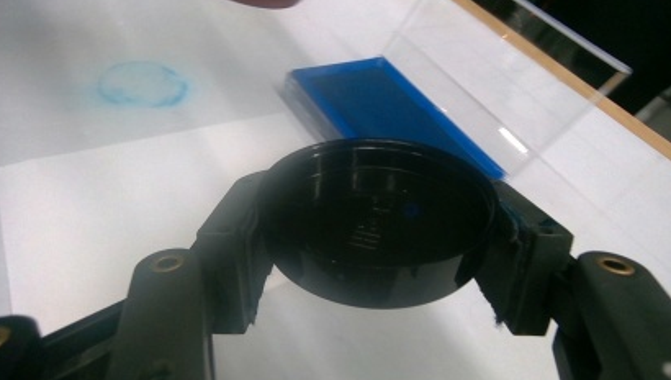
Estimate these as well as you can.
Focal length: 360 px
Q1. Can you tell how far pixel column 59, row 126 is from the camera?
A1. As far as I can tell, pixel column 59, row 126 is 18.3 centimetres from the camera.

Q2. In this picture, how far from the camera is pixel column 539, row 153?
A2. Measured from the camera, pixel column 539, row 153 is 28.0 centimetres away.

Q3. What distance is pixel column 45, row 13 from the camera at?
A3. Pixel column 45, row 13 lies at roughly 23.5 centimetres from the camera.

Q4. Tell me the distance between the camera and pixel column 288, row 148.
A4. Seen from the camera, pixel column 288, row 148 lies at a depth of 21.3 centimetres.

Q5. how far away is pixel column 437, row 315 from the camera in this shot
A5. The camera's distance to pixel column 437, row 315 comes out to 17.0 centimetres.

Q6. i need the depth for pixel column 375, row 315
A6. The camera is separated from pixel column 375, row 315 by 16.2 centimetres.

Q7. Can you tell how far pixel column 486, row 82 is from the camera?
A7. The z-distance from the camera to pixel column 486, row 82 is 33.2 centimetres.

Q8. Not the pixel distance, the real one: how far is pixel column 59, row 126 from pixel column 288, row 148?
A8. A string stretched from pixel column 59, row 126 to pixel column 288, row 148 would measure 11.9 centimetres.

